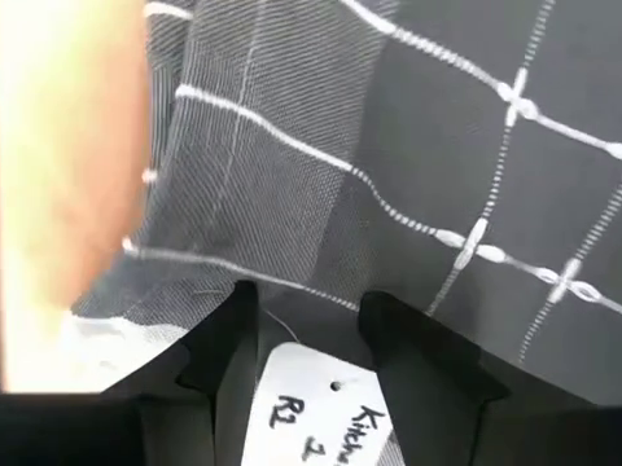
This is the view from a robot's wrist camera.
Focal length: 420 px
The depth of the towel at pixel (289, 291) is 104 mm.
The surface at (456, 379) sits 67 mm from the camera.
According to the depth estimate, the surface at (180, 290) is 101 mm from the camera.
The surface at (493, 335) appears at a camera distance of 111 mm.
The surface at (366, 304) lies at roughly 104 mm from the camera.
